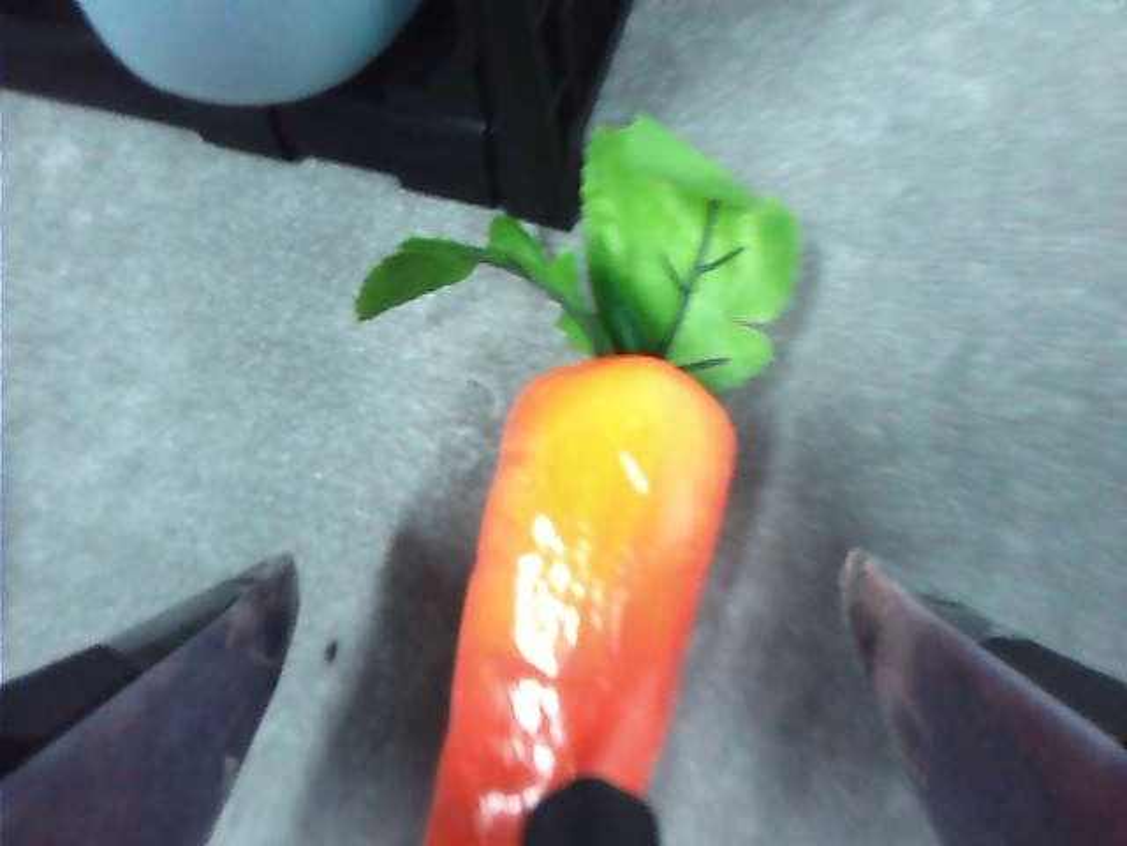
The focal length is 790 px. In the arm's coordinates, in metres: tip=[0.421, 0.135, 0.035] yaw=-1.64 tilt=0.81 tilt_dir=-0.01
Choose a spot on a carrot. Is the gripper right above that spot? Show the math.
Carrot: at (608, 494)
Going straight down, the gripper lands at: (576, 573)
Error right in the image ~ 0.006 m
Error up in the image ~ 0.007 m
Image right, in the arm's axes = (cos(yaw), sin(yaw)) = (cos(-1.64), sin(-1.64)) = (-0.069, -0.998)
Image up, in the arm's axes = (-sin(yaw), cos(yaw)) = (0.998, -0.069)
Move = error right * image right + error up * image up = 0.006 * (-0.069, -0.998) + 0.007 * (0.998, -0.069) = (0.007, -0.006) m
New position = tip + move = (0.421, 0.135) + (0.007, -0.006) = (0.428, 0.129) m
Length of the move = sqrt(0.007**2 + (-0.006)**2) = 0.009 m
Lined up (within 0.02 m)? 0.009 < 0.02, so yes
